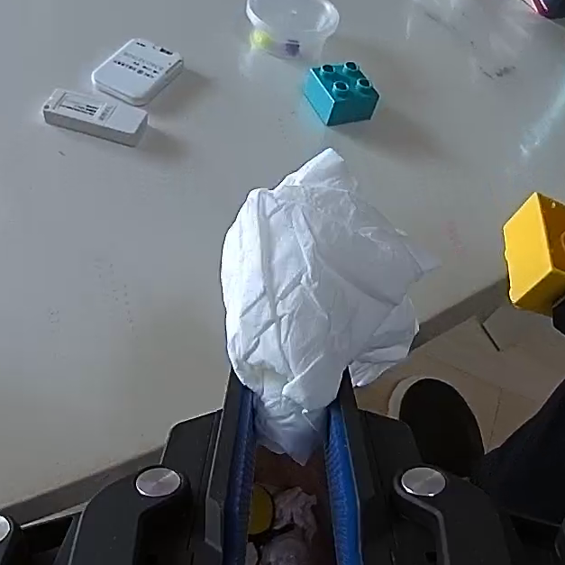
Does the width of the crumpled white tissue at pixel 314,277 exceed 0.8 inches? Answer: yep
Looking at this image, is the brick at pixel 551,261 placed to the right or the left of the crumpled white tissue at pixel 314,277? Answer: right
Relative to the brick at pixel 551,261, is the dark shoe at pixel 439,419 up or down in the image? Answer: down
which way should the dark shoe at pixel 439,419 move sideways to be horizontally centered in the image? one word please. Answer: left
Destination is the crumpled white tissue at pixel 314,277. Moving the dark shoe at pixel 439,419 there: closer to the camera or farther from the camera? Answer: closer
